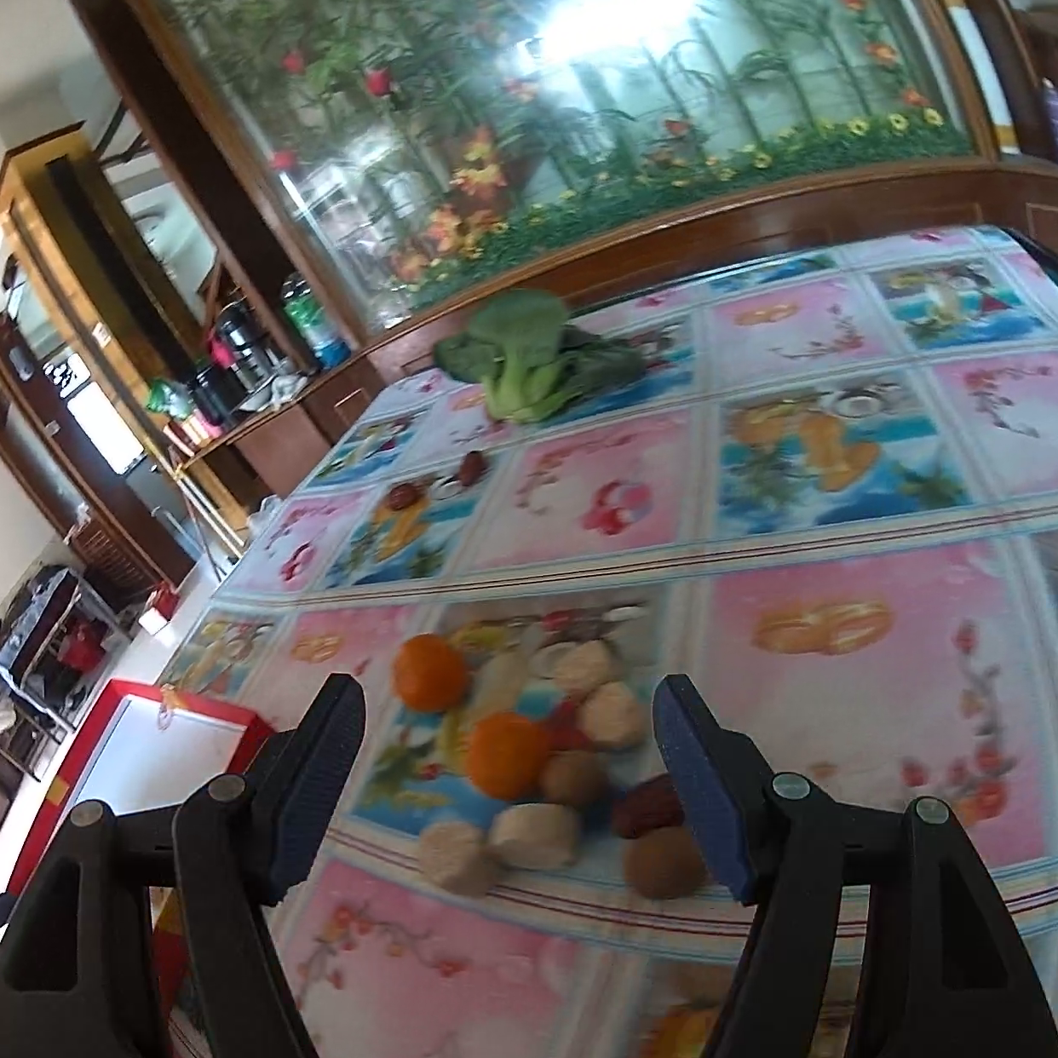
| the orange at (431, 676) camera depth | 21.9 cm |
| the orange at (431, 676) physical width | 3.4 cm |
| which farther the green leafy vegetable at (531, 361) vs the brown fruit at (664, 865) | the green leafy vegetable |
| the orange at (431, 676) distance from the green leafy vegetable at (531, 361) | 25.4 cm |
